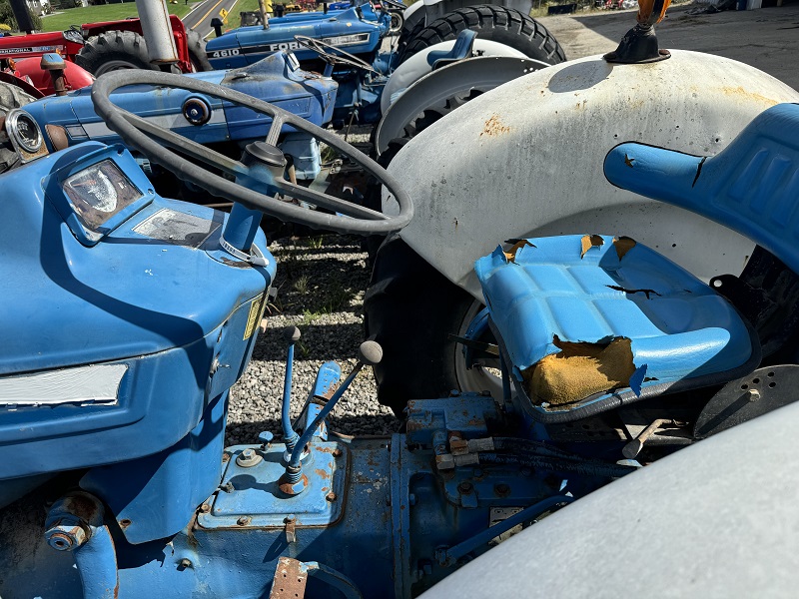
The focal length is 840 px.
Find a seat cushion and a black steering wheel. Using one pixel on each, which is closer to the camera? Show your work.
Seat cushion: at (605, 317), depth ≈ 122.4 cm
Black steering wheel: at (254, 153), depth ≈ 107.0 cm
Compare the depths: 107.0 < 122.4
Answer: black steering wheel
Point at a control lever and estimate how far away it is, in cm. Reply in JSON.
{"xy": [296, 465], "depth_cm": 125.5}
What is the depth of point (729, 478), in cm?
78.3
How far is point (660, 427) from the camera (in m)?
1.21
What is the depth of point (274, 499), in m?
1.26
